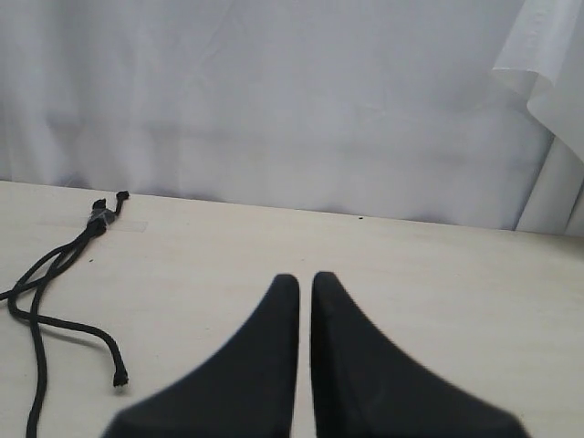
Under 30 centimeters from the camera, the surface at [541, 200]? Return JSON.
Answer: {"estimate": false}
Depth estimate for the surface at [95, 317], please. [centimetres] Round it. Return JSON.
Answer: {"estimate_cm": 45}
The surface at [255, 271] is how far from the camera? [centimetres] Round it. Return JSON.
Answer: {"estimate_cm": 56}
distance the surface at [255, 271] and the surface at [150, 219]
[centimetres] Round it. Return JSON.
Answer: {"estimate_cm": 20}
Let me know the depth of the surface at [325, 37]. [centimetres] Round it. Return JSON.
Answer: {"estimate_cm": 65}
Say whether the surface at [150, 219] is located less than 30 centimeters from the camera that shot this. Return JSON.
Answer: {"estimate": false}
How much distance separates the camera from the surface at [411, 109]? [centimetres] Round it. Return JSON.
Answer: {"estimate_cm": 69}
How far off is the surface at [411, 109] from the surface at [325, 37]? [centimetres] Round it. Return JSON.
Answer: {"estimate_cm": 17}
